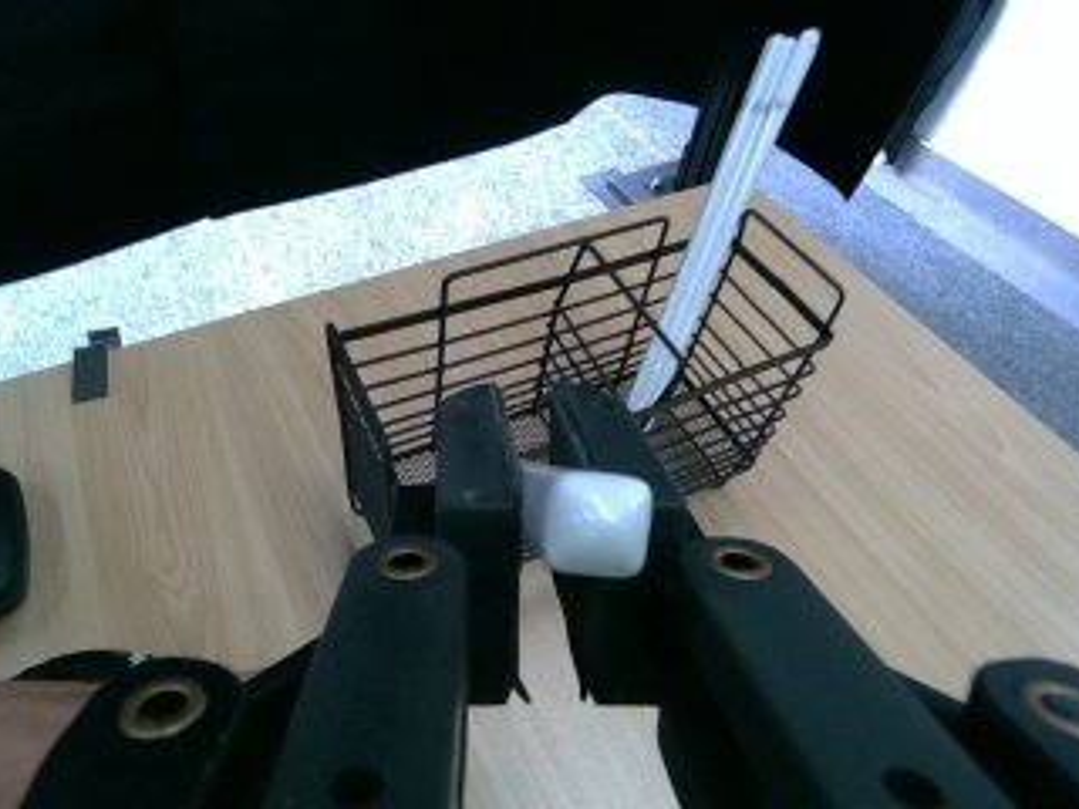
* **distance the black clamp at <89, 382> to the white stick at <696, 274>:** 35.6 centimetres
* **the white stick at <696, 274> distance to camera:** 33.8 centimetres
